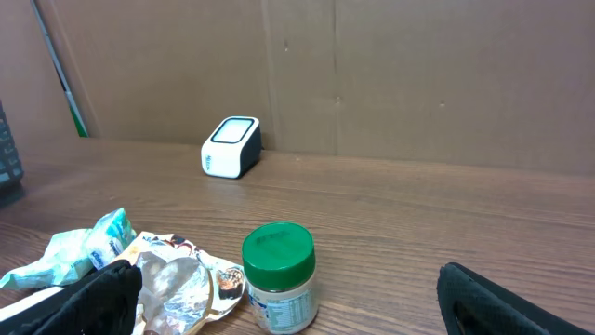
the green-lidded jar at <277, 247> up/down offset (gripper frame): Down: 10.7 centimetres.
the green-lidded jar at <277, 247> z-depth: 26.9 centimetres.
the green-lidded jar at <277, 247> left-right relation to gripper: Left.
